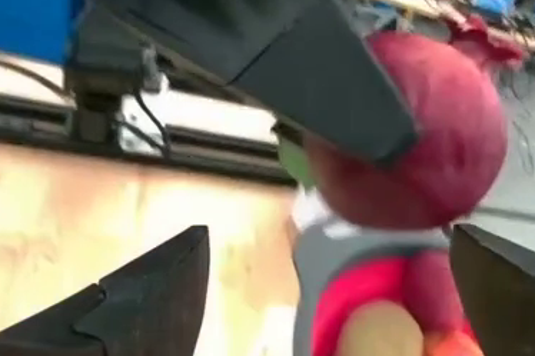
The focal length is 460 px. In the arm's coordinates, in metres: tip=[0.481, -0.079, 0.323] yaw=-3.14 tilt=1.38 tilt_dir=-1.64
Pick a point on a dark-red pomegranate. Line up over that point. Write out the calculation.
Dark-red pomegranate: pixel (416, 195)
Going straight down, the gripper lands at: (329, 242)
Gap right in the picture ≈ 0.012 m
Gap up in the picture ≈ -0.002 m
Picture right, in the arm's axes = (cos(yaw), sin(yaw)) = (cos(-3.14), sin(-3.14)) = (-1.000, -0.002)
Picture up, in the arm's axes = (-sin(yaw), cos(yaw)) = (0.002, -1.000)
Move = gap right × picture right + gap up × picture up = 0.012 × (-1.000, -0.002) + (-0.002) × (0.002, -1.000) = (-0.012, 0.002) m
Target = tip + move = (0.481, -0.079) + (-0.012, 0.002) = (0.469, -0.077) m
Length of the move = √((-0.012)² + 0.002²) = 0.012 m
Already lined up (within 0.02 m)? 0.012 < 0.02, so yes
